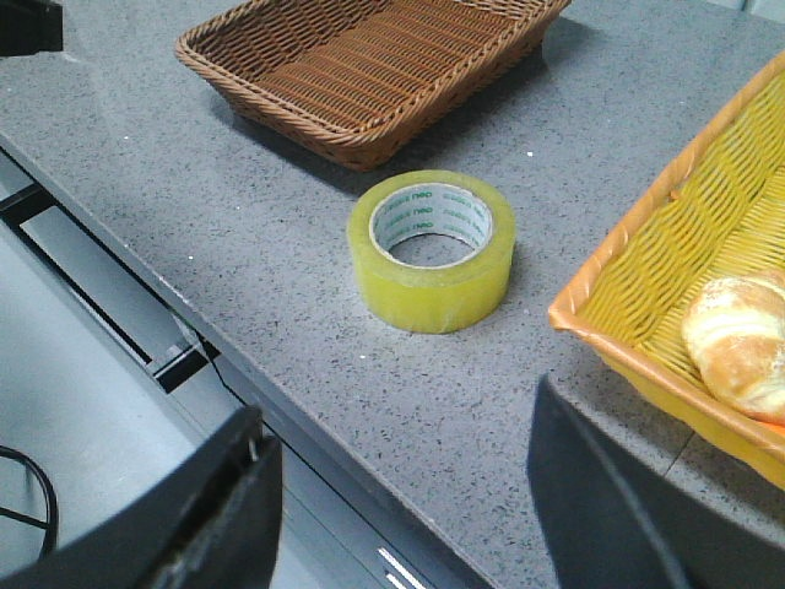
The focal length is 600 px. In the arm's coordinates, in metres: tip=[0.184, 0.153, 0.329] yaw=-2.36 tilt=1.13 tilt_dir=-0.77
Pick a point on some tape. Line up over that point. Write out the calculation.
Tape: pixel (429, 300)
Going straight down, the gripper lands: below the picture
Offset right in the picture ~ 0.012 m
Offset up in the picture ~ 0.191 m
Picture right, in the arm's axes = (cos(yaw), sin(yaw)) = (cos(-2.36), sin(-2.36)) = (-0.710, -0.704)
Picture up, in the arm's axes = (-sin(yaw), cos(yaw)) = (0.704, -0.710)
Move = offset right * picture right + offset up * picture up = 0.012 * (-0.710, -0.704) + 0.191 * (0.704, -0.710) = (0.126, -0.144) m
Target = tip + move = (0.184, 0.153) + (0.126, -0.144) = (0.310, 0.009) m
Length of the move = sqrt(0.126**2 + (-0.144)**2) = 0.191 m
Lined up to begin with (within 0.02 m)? 0.191 >= 0.02, so no
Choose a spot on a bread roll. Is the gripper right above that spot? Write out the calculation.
Bread roll: pixel (734, 322)
Going straight down, the gripper lands: below the picture
Offset right in the picture ~ 0.168 m
Offset up in the picture ~ 0.146 m
Picture right, in the arm's axes = (cos(yaw), sin(yaw)) = (cos(-2.36), sin(-2.36)) = (-0.710, -0.704)
Picture up, in the arm's axes = (-sin(yaw), cos(yaw)) = (0.704, -0.710)
Move = offset right * picture right + offset up * picture up = 0.168 * (-0.710, -0.704) + 0.146 * (0.704, -0.710) = (-0.016, -0.222) m
Target = tip + move = (0.184, 0.153) + (-0.016, -0.222) = (0.168, -0.069) m
Length of the move = sqrt((-0.016)**2 + (-0.222)**2) = 0.223 m
Lined up (within 0.02 m)? 0.223 >= 0.02, so no
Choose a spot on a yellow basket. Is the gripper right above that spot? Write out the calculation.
Yellow basket: pixel (707, 221)
Going straight down, the gripper lands: below the picture
Offset right in the picture ~ 0.201 m
Offset up in the picture ~ 0.255 m
Picture right, in the arm's axes = (cos(yaw), sin(yaw)) = (cos(-2.36), sin(-2.36)) = (-0.710, -0.704)
Picture up, in the arm's axes = (-sin(yaw), cos(yaw)) = (0.704, -0.710)
Move = offset right * picture right + offset up * picture up = 0.201 * (-0.710, -0.704) + 0.255 * (0.704, -0.710) = (0.037, -0.323) m
Target = tip + move = (0.184, 0.153) + (0.037, -0.323) = (0.221, -0.170) m
Length of the move = sqrt(0.037**2 + (-0.323)**2) = 0.325 m
Lined up (within 0.02 m)? 0.325 >= 0.02, so no
